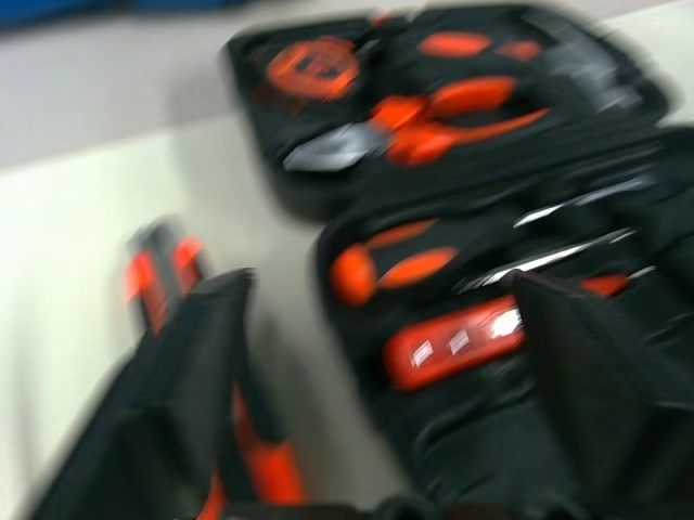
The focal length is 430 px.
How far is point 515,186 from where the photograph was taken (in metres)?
0.197

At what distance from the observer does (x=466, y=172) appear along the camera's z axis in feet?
0.641

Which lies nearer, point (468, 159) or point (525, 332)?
point (525, 332)

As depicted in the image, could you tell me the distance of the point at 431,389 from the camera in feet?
0.470

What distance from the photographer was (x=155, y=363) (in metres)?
0.066

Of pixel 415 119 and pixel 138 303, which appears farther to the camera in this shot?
pixel 415 119

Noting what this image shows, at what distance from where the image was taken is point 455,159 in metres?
0.199

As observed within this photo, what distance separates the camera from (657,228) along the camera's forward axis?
0.193m

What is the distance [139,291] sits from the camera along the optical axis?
0.165 meters

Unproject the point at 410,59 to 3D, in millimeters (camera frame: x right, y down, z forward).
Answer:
(36, -113, 236)

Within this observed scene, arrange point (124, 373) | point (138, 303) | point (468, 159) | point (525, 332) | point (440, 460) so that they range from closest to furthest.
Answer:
1. point (124, 373)
2. point (525, 332)
3. point (440, 460)
4. point (138, 303)
5. point (468, 159)

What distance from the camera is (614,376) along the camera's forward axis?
6.5 cm

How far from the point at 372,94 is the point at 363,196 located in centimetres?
7.8

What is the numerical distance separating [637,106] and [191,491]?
0.955 feet

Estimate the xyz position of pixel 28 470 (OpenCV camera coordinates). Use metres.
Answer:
(-0.102, 0.067, 0.136)

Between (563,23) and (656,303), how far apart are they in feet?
0.674

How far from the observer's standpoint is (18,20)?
24.8cm

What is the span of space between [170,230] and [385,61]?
5.97 inches

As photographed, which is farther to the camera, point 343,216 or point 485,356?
point 343,216

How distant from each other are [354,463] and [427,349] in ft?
0.147

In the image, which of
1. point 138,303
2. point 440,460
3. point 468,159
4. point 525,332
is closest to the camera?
point 525,332

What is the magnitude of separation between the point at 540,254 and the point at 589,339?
4.72 inches

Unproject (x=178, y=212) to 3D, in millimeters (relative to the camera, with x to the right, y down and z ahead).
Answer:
(-79, -23, 201)
